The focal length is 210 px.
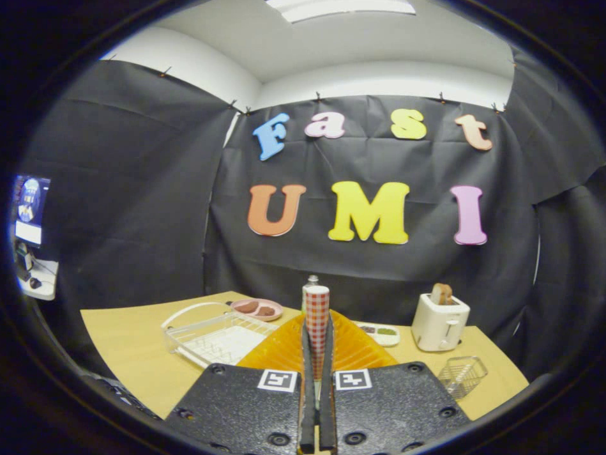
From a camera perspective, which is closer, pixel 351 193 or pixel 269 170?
pixel 351 193

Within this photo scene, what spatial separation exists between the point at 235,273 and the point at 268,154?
76.3 cm

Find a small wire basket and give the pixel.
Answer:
[462,375]

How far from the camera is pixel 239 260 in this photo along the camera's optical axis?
1.023 m

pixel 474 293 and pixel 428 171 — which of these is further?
pixel 428 171

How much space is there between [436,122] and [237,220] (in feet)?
4.078

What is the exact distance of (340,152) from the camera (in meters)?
0.944

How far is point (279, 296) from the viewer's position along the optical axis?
3.009ft

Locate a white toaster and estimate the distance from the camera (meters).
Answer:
(439,321), 0.389 meters

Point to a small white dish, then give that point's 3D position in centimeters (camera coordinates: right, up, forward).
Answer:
(382, 333), at (24.8, -39.2, 54.1)

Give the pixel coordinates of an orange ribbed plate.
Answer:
[281,350]

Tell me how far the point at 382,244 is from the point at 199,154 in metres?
1.116

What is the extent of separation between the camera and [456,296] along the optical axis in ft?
2.100

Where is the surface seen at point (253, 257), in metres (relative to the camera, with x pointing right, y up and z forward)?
(-0.249, -0.167, 0.996)

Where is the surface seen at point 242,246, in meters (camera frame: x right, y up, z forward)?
(-0.314, -0.109, 1.027)

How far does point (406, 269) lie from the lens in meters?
0.748

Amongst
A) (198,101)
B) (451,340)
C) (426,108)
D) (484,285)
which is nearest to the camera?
(451,340)

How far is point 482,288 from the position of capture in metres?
0.590

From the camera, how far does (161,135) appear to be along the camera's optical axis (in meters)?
0.793

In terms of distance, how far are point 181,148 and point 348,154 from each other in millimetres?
903

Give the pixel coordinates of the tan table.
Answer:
[127, 349]

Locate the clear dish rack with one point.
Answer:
[216,337]

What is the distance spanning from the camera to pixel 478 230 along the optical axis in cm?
64.8
